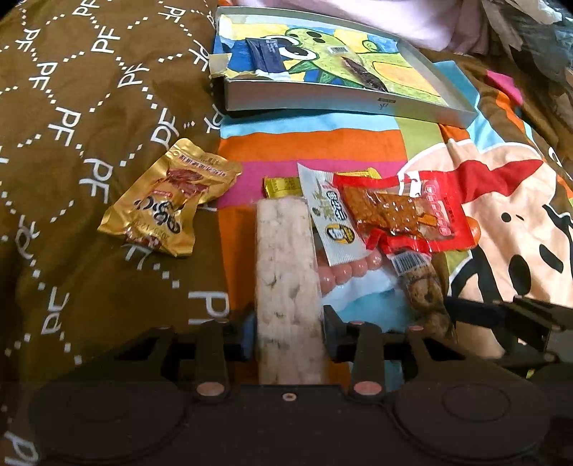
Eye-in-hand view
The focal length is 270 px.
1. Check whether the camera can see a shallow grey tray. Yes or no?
Yes
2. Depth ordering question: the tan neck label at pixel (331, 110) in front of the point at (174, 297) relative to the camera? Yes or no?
Not in the image
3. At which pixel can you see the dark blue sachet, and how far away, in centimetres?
(265, 53), 27 centimetres
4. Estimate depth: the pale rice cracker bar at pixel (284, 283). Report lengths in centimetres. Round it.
About 14 centimetres
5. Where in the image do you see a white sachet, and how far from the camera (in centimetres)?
(331, 222), 19 centimetres
